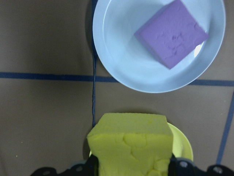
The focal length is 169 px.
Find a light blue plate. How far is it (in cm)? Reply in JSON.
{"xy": [121, 62], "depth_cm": 27.8}
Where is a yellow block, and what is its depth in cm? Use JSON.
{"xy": [132, 145], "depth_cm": 11.8}
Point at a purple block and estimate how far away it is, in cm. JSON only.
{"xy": [170, 33], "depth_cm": 21.3}
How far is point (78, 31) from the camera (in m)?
0.27
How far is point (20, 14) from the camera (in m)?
0.26
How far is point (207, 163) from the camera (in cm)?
35.0
